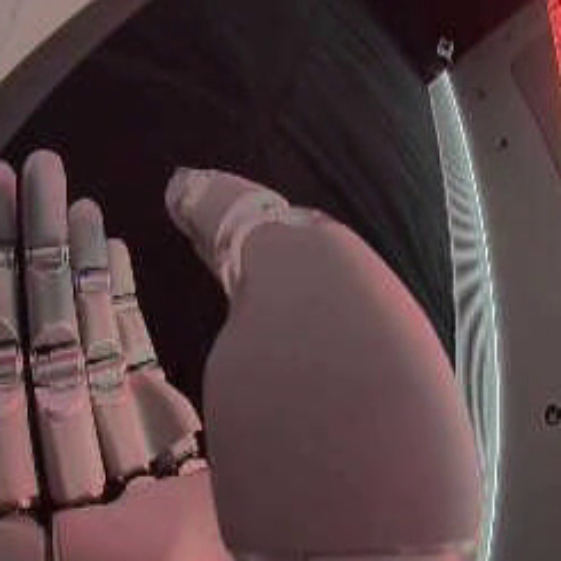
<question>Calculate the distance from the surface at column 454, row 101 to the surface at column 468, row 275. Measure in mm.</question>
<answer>1614 millimetres</answer>
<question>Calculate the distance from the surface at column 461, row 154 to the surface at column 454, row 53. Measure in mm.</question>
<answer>1066 millimetres</answer>
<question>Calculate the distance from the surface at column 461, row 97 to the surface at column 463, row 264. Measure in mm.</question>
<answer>1551 millimetres</answer>
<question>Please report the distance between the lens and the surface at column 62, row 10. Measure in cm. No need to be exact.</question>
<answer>17 centimetres</answer>
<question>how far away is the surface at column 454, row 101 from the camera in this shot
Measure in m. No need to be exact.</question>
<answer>2.82 metres</answer>
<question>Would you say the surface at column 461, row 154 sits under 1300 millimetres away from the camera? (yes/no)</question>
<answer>no</answer>
